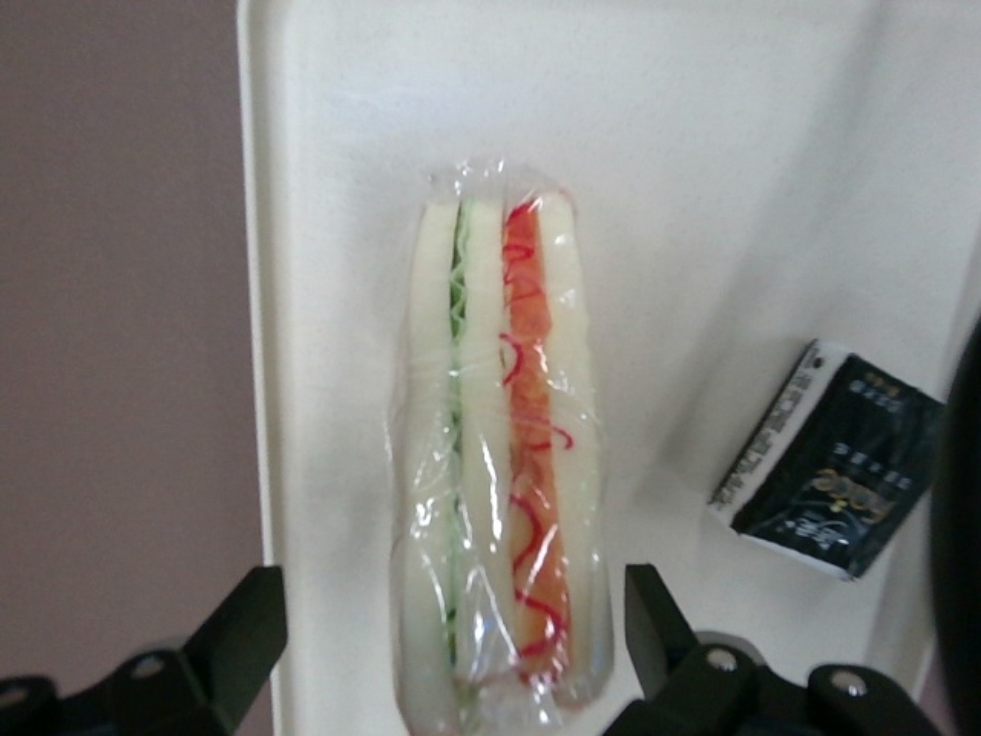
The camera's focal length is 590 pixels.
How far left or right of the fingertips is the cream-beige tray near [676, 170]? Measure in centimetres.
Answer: 6.9 cm to the right.
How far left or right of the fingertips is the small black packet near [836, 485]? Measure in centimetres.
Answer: 12.2 cm to the right.
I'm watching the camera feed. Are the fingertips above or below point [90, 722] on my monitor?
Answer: Above.
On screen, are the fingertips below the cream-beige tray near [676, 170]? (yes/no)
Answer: Yes.
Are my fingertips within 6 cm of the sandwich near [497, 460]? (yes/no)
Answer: Yes.
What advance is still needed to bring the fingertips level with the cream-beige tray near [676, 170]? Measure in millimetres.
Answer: 54 mm.
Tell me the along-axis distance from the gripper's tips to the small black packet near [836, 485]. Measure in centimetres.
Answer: 4.2 cm.
